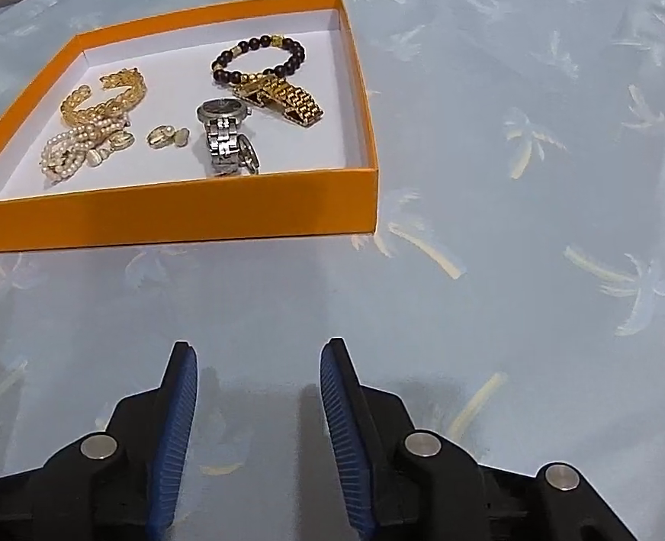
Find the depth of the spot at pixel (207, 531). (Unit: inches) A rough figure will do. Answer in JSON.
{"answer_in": 5}

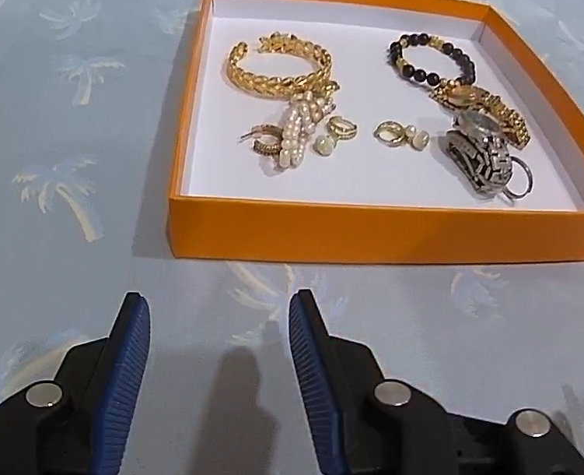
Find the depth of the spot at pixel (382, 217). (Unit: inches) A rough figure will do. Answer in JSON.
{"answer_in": 6}

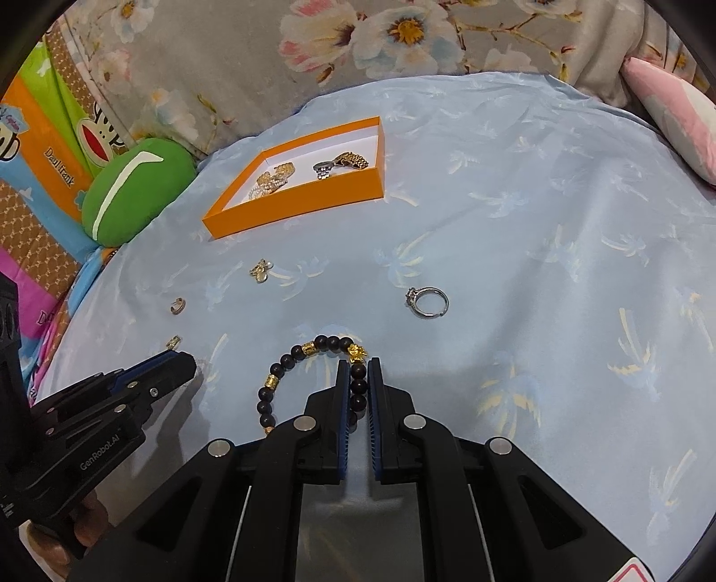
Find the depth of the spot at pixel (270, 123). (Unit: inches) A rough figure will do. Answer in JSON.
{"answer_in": 21}

